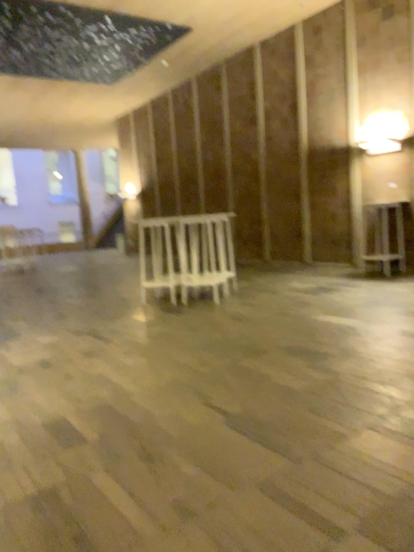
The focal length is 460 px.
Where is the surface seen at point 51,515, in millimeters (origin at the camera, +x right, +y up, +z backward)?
(-611, -972, -1836)

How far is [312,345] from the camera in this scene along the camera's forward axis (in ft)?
12.5

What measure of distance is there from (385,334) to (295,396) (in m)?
1.54

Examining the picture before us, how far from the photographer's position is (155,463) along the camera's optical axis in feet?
7.10

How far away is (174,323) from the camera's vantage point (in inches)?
189

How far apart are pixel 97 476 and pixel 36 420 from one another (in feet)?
2.63

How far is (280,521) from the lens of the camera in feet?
5.61

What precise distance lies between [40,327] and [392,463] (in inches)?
153

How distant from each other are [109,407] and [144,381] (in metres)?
0.45

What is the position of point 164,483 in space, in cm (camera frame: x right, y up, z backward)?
(-18, -92, -200)

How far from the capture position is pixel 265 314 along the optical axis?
4.89 meters

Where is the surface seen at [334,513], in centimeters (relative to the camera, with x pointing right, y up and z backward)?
(48, -91, -174)

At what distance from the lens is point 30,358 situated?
3.92 m

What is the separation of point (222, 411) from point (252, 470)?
63cm

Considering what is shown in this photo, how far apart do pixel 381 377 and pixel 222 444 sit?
51.2 inches

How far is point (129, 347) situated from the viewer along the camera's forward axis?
4.09 meters

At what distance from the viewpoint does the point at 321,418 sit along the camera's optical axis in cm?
250

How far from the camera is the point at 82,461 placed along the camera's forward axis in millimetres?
2219
